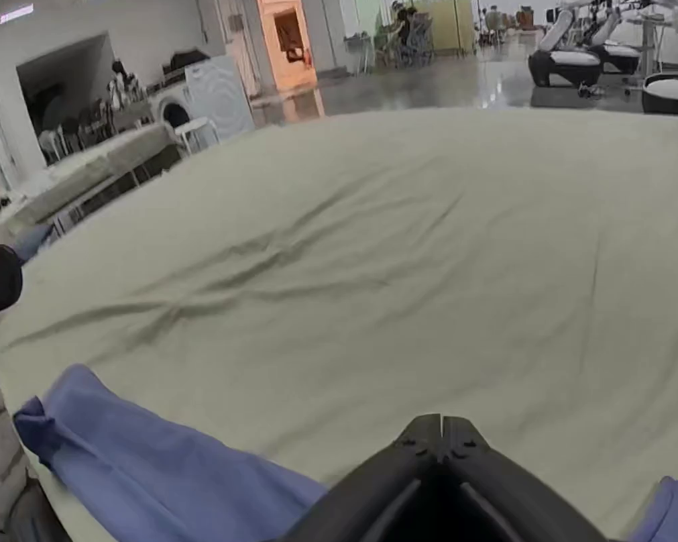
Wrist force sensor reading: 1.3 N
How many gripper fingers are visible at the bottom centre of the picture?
Two gripper fingers are visible.

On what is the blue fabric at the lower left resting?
The pale green covered surface

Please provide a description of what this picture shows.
A black gripper is positioned over a wrinkled, pale green covered surface with blue fabric near its lower edge, in a large room with furniture and equipment in the background.

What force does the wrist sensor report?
The wrist sensor reports a force of 1.3 N.

How far off is the point @ (489,248) from whoever took this picture? Answer in a sentence.
Looking through the camera, the point @ (489,248) is about 384 mm away.

